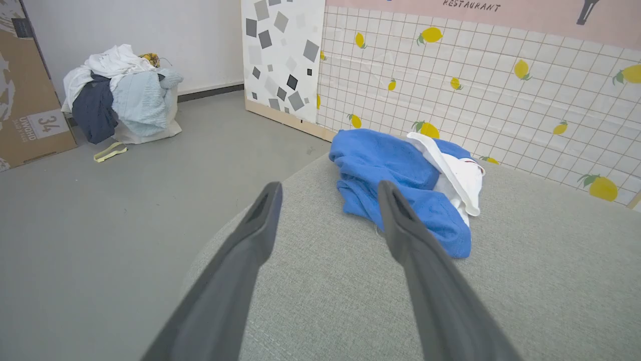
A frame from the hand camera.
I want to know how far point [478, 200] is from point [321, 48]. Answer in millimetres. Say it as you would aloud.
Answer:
Nine hundred sixty-nine millimetres.
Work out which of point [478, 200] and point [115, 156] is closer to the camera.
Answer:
Point [478, 200].
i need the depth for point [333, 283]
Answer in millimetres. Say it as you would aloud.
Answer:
Two hundred forty-three millimetres.
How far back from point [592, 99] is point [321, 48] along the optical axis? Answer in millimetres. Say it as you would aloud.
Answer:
Four hundred sixteen millimetres.
